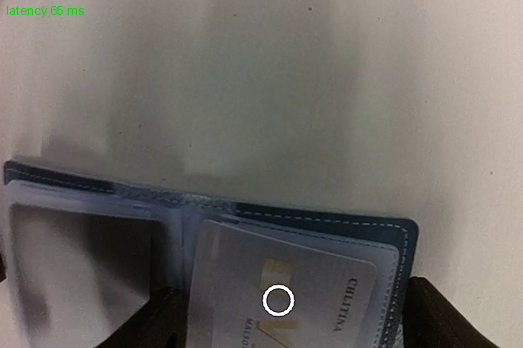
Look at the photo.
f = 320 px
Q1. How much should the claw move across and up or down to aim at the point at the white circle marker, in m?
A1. It needs 0.003 m to the left and 0.006 m up.

